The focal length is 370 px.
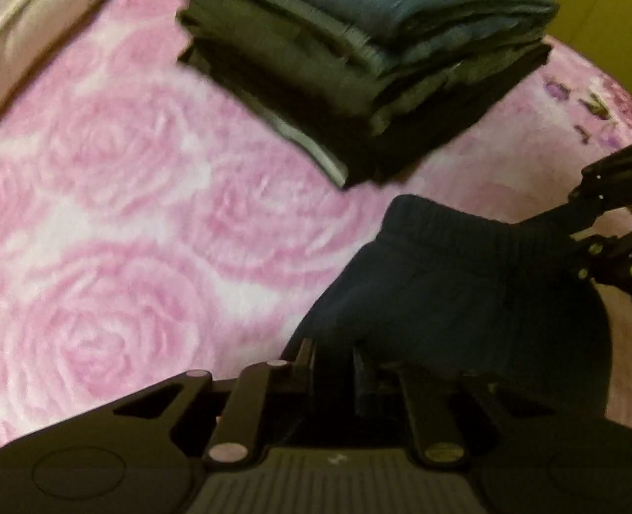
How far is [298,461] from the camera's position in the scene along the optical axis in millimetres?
60

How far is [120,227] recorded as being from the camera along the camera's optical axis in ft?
0.599

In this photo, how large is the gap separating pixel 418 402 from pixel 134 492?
0.063 metres

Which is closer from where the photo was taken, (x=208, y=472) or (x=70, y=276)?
(x=208, y=472)

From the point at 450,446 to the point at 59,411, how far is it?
179mm

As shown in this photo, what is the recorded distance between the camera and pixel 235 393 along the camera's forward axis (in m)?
0.085

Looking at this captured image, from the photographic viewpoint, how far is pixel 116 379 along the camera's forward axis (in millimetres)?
150

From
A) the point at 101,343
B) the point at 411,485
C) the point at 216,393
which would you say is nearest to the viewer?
the point at 411,485

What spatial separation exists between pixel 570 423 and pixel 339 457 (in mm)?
50

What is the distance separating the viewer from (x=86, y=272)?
0.170 m

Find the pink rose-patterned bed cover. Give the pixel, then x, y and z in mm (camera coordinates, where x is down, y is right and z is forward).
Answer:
(111, 249), at (-5, -111, 177)

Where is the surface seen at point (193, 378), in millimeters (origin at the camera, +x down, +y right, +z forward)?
(32, -34, 92)

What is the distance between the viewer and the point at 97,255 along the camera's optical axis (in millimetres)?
174

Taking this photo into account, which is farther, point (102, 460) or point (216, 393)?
point (216, 393)

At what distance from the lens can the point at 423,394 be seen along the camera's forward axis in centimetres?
8.2

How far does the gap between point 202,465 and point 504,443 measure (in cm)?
5.7

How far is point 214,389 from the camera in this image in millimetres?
89

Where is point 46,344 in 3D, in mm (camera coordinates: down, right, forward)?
(44, -143, 151)
